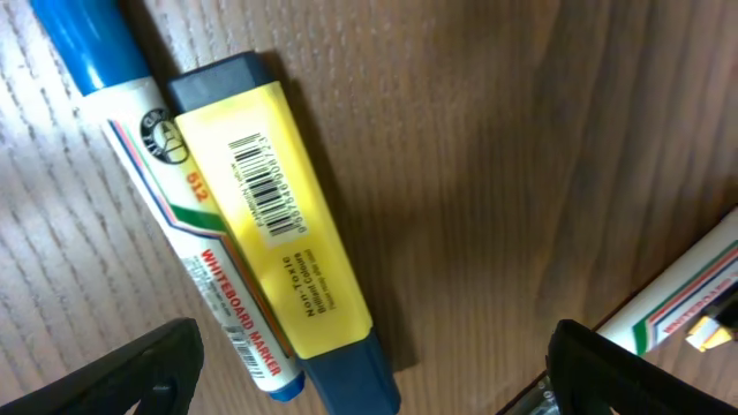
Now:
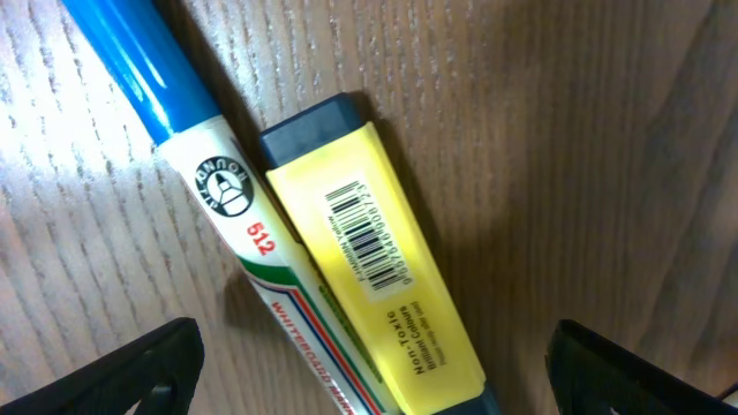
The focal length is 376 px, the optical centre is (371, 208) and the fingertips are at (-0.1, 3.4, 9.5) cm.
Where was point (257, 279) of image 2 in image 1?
[187, 225]
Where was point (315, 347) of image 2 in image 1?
[242, 294]
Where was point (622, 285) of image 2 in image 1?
[525, 220]
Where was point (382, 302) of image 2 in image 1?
[278, 248]
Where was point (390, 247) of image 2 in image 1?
[287, 197]
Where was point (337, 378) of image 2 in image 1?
[259, 324]
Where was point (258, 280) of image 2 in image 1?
[188, 227]
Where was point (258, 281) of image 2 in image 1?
[188, 228]
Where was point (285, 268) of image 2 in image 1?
[216, 215]
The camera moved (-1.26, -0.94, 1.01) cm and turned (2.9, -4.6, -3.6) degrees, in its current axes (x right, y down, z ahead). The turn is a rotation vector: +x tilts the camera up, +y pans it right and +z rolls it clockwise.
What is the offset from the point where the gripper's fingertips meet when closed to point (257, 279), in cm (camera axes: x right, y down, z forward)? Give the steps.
Same point in image 1: (187, 225)
Lens distortion: small
Without the rotation = (187, 225) rotated by (-2.9, 4.6, 3.6) degrees = (221, 233)
Disparity in y = 233 - 279 = -46 px
Pixels from centre = 233 - 208 = 25 px
Depth = (focal length * move down - pixels from centre * move ahead) / disparity = (376 * (-0.94) - 25 * 1.01) / (-46) = (-353.44 - 25.25) / (-46) = -378.69 / (-46) = 8.2 cm
Right of the camera = (x - centre x) * depth / focal length = (257 - 371) * 8.2 / 376 = -2.5 cm
Down from the camera = (y - centre y) * depth / focal length = (279 - 208) * 8.2 / 376 = 1.5 cm
From the fingertips = (right, down, depth) - fingertips = (-2.5, 1.5, 8.2) - (-0.1, 3.4, 9.5) = (-2.4, -1.9, -1.3) cm
If I closed now, would that point be between the fingertips? no
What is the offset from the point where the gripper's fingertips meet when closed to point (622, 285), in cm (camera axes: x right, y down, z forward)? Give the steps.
Same point in image 1: (525, 220)
Lens distortion: small
Without the rotation = (525, 220) rotated by (-2.9, 4.6, 3.6) degrees = (560, 251)
Disparity in x = 560 - 622 = -62 px
Pixels from centre = 560 - 371 = 189 px
Depth = (focal length * move right - pixels from centre * move ahead) / disparity = (376 * (-1.26) - 189 * 1.01) / (-62) = (-473.76 - 190.89) / (-62) = -664.65 / (-62) = 10.7 cm
Right of the camera = (x - centre x) * depth / focal length = (622 - 371) * 10.7 / 376 = 7.1 cm
Down from the camera = (y - centre y) * depth / focal length = (285 - 208) * 10.7 / 376 = 2.2 cm
From the fingertips = (right, down, depth) - fingertips = (7.1, 2.2, 10.7) - (-0.1, 3.4, 9.5) = (7.2, -1.2, 1.2) cm
If I closed now, would that point be between the fingertips? no
